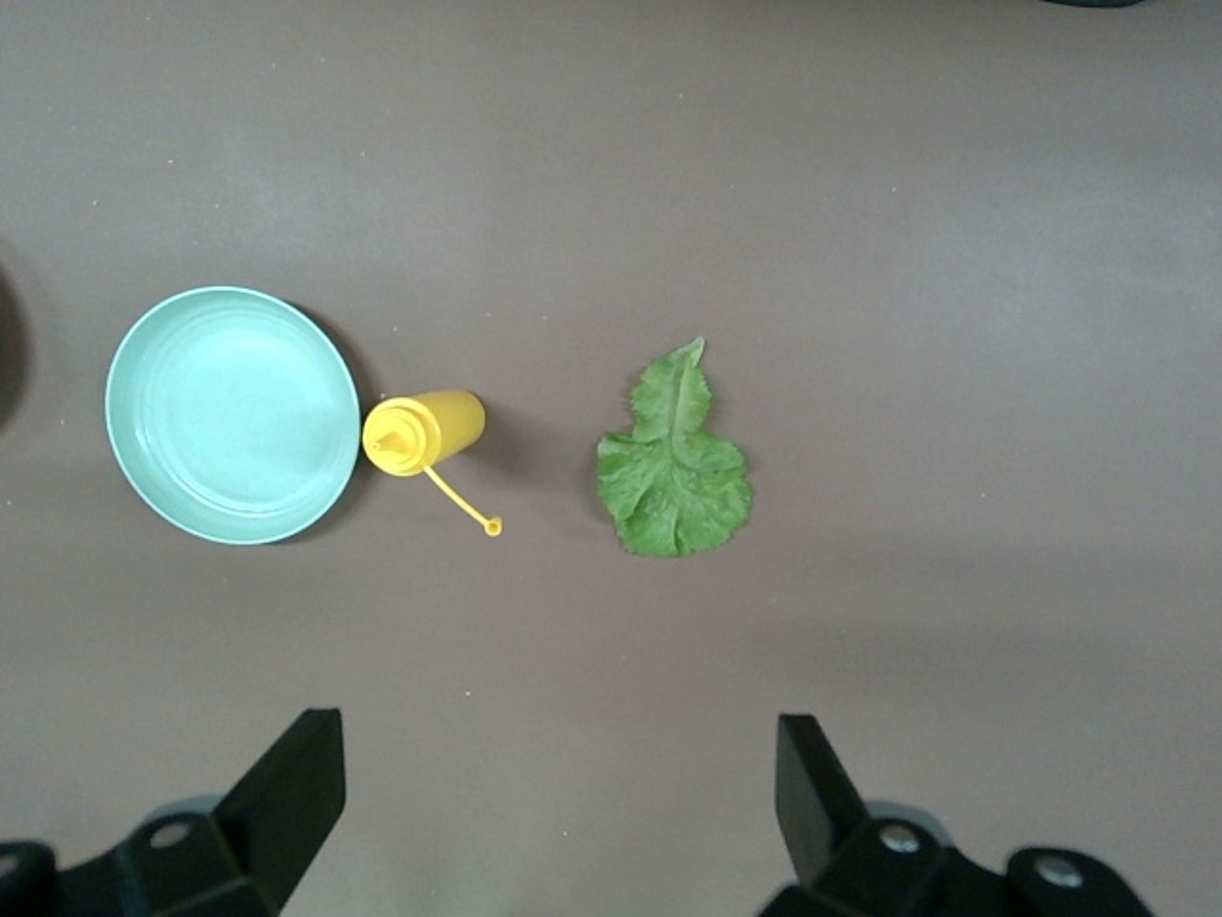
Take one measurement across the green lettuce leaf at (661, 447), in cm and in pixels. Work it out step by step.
True size ~ 14.0 cm
Edge pixels: (639, 383), (697, 551)
Apparent size = sqrt((697 - 639)**2 + (551 - 383)**2) = 178 px
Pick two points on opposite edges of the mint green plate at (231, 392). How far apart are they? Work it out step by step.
True size ~ 19.8 cm
Edge pixels: (232, 287), (232, 543)
Apparent size = 543 - 287 = 256 px
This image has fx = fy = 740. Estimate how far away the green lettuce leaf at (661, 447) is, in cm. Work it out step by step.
Depth = focal length * true size / apparent size = 740 * 14.0 / 178 = 58.2 cm
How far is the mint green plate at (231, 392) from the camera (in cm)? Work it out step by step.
Depth = focal length * true size / apparent size = 740 * 19.8 / 256 = 57.2 cm
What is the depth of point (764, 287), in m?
0.559
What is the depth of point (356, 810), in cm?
64.1
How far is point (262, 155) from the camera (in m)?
0.555
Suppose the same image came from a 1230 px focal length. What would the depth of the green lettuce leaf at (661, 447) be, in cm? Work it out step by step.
Depth = focal length * true size / apparent size = 1230 * 14.0 / 178 = 96.7 cm
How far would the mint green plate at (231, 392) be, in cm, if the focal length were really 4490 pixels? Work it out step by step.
Depth = focal length * true size / apparent size = 4490 * 19.8 / 256 = 347.3 cm
